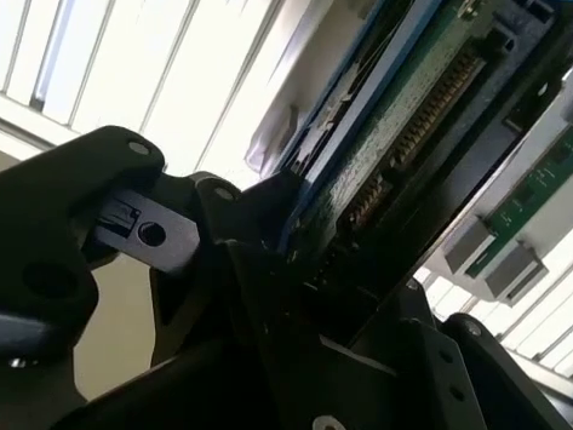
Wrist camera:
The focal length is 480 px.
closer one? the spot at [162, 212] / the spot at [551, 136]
That's the spot at [162, 212].

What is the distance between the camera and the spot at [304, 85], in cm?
27.8 centimeters from the camera.

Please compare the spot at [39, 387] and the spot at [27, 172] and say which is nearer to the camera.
Going with the spot at [39, 387].

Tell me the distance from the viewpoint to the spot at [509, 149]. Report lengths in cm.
Somewhere near 9.3 centimeters.

